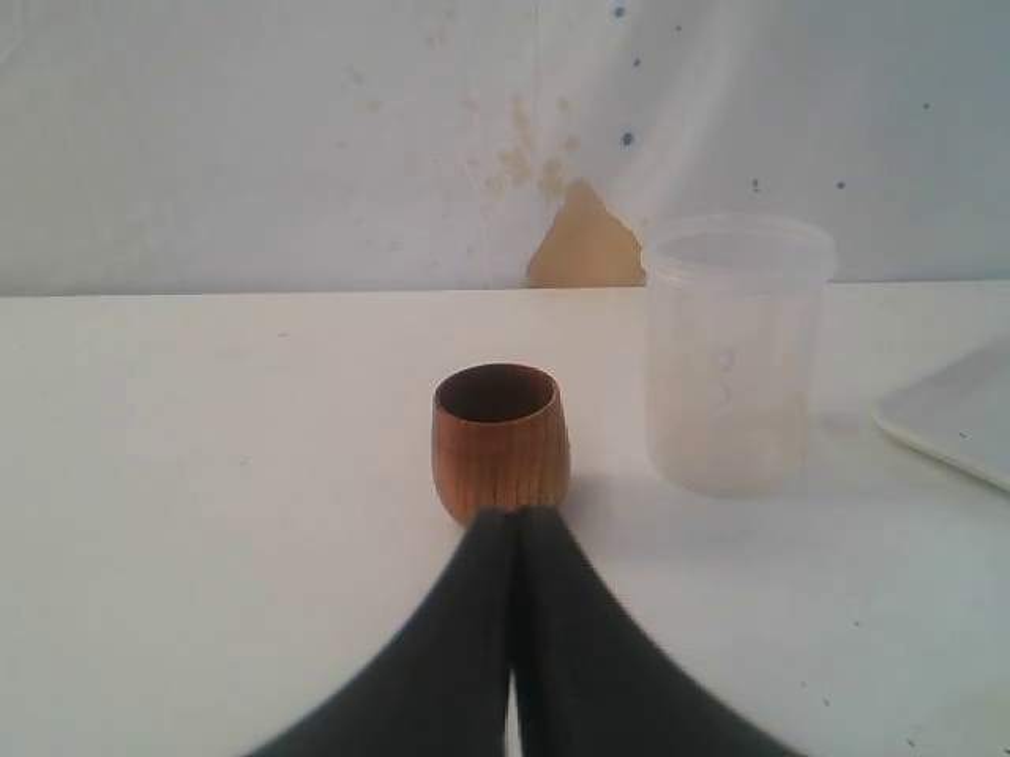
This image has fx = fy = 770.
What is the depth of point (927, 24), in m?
0.639
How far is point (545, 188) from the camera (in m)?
0.736
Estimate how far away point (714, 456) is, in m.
0.427
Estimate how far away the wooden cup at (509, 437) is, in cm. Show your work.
Actual size ≈ 6.8 cm
Edge pixels: (432, 452), (565, 428)
Size in the image = √((565 - 432)² + (452 - 428)²) = 135 px
Distance from the camera = focal length × actual size / size in the image = 770 × 6.8 / 135 = 38.8 cm
